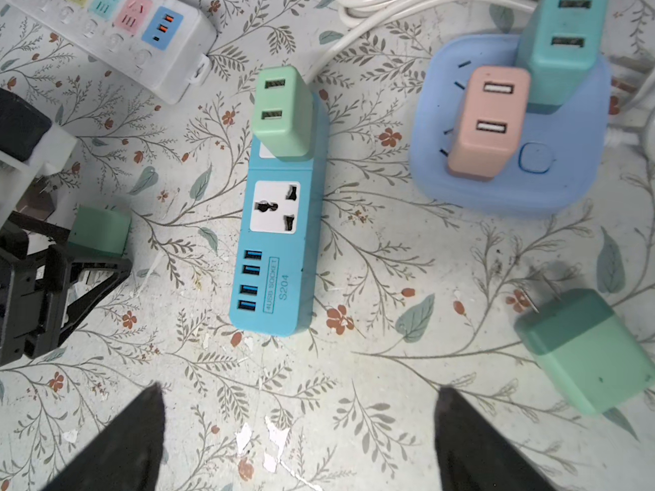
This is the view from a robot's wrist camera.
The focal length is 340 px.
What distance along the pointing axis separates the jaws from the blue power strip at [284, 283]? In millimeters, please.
115 mm
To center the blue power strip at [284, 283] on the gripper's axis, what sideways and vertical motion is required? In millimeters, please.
left: 8 mm; down: 50 mm
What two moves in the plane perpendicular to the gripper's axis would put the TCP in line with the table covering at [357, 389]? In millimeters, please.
right: 40 mm; down: 109 mm
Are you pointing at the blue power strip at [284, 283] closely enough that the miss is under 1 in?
no
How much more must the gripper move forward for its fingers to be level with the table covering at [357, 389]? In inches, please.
3.4 in
